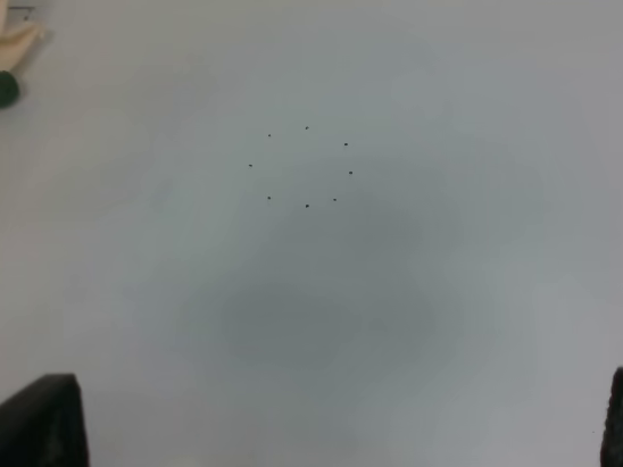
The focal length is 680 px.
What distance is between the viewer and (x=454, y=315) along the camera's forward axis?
1.414 ft

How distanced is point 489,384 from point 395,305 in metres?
0.076

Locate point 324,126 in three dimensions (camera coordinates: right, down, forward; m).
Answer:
(0.010, -0.086, 0.550)

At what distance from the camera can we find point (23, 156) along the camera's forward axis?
541 mm

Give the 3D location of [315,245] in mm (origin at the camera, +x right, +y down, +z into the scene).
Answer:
(3, 9, 472)

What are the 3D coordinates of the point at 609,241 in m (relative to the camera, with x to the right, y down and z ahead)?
(0.201, 0.005, 0.464)

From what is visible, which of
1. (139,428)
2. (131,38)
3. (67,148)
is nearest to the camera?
(139,428)

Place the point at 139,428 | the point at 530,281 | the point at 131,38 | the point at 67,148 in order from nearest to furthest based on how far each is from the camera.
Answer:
the point at 139,428, the point at 530,281, the point at 67,148, the point at 131,38

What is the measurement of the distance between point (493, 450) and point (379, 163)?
0.231 m

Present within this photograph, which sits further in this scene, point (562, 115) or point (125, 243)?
point (562, 115)

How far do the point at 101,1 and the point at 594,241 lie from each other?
50.4cm

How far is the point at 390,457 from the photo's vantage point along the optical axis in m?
0.374

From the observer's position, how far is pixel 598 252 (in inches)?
18.03

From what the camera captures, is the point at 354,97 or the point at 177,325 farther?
the point at 354,97

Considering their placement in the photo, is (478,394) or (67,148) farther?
(67,148)

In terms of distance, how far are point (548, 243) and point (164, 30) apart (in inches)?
15.66

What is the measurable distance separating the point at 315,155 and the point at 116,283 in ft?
0.583

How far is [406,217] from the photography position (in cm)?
48.5

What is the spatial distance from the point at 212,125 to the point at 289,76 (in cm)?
8.6

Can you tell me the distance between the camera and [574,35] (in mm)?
613

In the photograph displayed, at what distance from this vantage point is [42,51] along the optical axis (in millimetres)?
629

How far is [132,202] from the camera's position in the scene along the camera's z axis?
1.654 feet

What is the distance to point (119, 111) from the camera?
22.47 inches
